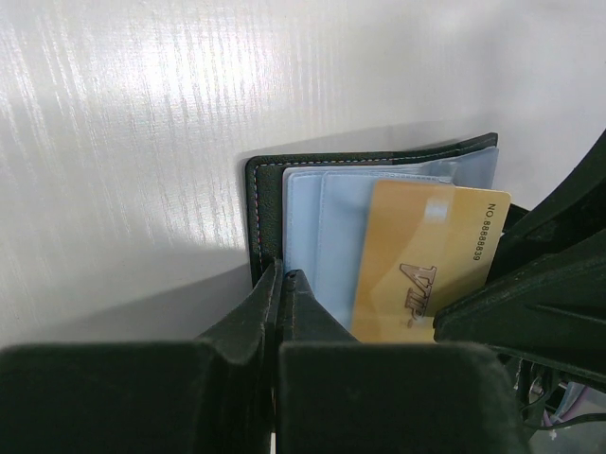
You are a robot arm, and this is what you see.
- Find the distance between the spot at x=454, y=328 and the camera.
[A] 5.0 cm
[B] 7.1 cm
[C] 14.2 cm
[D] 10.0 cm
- C
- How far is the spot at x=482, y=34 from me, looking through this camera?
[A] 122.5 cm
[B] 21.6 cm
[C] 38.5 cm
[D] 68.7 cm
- B
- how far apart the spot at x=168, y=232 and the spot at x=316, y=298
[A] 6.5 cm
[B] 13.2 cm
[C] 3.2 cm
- A
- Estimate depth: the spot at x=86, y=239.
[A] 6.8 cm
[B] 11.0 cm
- B
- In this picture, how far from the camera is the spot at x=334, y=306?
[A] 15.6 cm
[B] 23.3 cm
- A
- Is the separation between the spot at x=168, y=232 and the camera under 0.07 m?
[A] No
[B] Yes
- A
